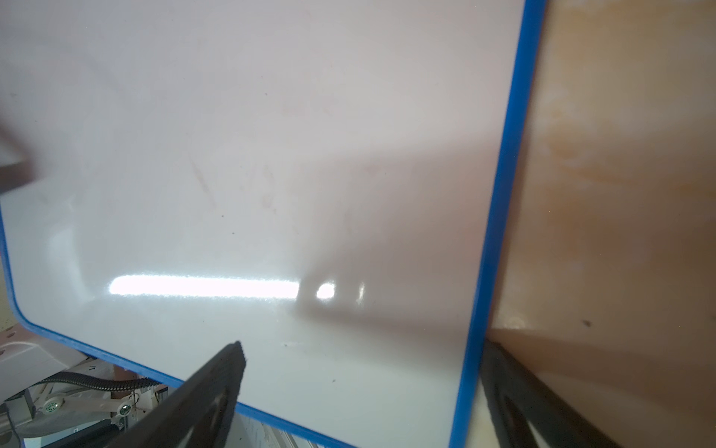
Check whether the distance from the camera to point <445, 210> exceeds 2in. yes
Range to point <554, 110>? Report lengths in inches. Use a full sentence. The distance between the lens and point <554, 110> is 3.1in.
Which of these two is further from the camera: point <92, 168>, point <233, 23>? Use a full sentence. Between point <92, 168> and point <233, 23>, the greater distance from the camera belongs to point <92, 168>.
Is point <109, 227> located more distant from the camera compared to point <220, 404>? yes
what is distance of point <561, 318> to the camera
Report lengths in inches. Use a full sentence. Point <561, 318> has a depth from the camera of 3.2in.
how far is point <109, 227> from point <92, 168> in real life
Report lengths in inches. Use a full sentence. The direct distance between point <92, 168> and point <109, 227> works out to 1.5in.
